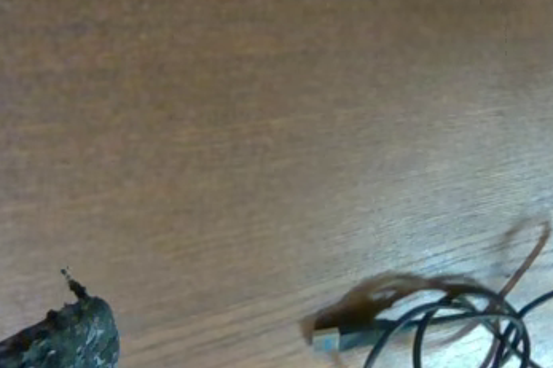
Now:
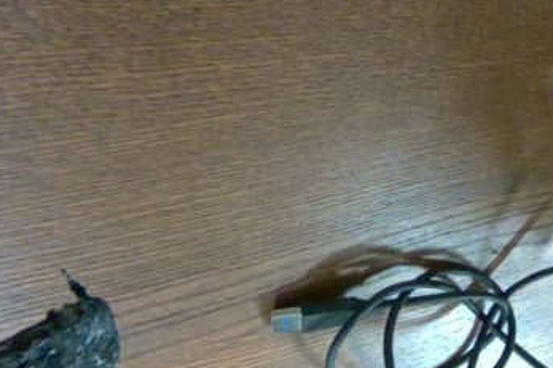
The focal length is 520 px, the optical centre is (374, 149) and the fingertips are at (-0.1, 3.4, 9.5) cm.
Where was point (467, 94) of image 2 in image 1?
[476, 137]
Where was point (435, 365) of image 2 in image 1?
out of view
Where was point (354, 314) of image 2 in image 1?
[385, 334]
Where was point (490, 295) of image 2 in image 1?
[505, 315]
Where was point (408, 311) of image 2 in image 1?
[432, 332]
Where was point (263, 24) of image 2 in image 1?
[305, 86]
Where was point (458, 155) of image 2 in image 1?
[470, 190]
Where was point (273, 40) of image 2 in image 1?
[313, 98]
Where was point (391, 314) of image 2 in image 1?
[417, 334]
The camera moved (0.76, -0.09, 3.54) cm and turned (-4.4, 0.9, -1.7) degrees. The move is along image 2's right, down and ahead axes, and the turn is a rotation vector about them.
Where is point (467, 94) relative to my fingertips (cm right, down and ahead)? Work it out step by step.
In image 1: (476, 137)
Lens distortion: small
Corrected for the turn = (476, 137) rotated by (4.4, -0.9, 1.7) degrees = (469, 100)
Shift in y = 100 - 94 = 6 px, too small to triangulate
Depth ≈ 22.4 cm
Right of the camera = (x - centre x) × depth / focal length = (467 - 374) × 22.4 / 520 = 4.0 cm
Down from the camera = (y - centre y) × depth / focal length = (94 - 149) × 22.4 / 520 = -2.4 cm
Offset = (right, down, depth) - fingertips = (4.0, -2.4, 22.4) - (-0.1, 3.4, 9.5) = (4.1, -5.8, 12.9) cm
Between the fingers? no
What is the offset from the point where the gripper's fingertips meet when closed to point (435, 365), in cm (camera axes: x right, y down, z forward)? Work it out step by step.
In image 1: out of view, so can't triangulate
Depth ≈ 27.3 cm
Right of the camera ≈ 3.3 cm
Down from the camera ≈ 11.5 cm
Offset = (right, down, depth) - fingertips = (3.3, 11.5, 27.3) - (-0.1, 3.4, 9.5) = (3.4, 8.1, 17.8) cm
Between the fingers? no
